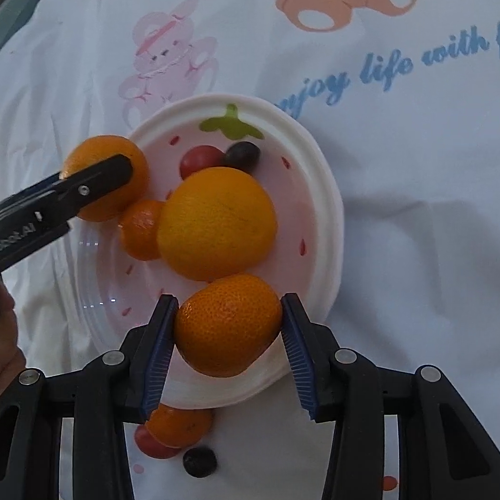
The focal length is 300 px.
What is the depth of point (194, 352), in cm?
9.5
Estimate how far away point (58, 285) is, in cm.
25.8
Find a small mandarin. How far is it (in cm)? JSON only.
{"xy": [140, 229], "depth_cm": 17.4}
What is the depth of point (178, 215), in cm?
13.5
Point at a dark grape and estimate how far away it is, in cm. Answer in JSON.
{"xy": [198, 462], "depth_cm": 15.0}
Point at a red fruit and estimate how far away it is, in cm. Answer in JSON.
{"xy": [154, 444], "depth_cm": 16.1}
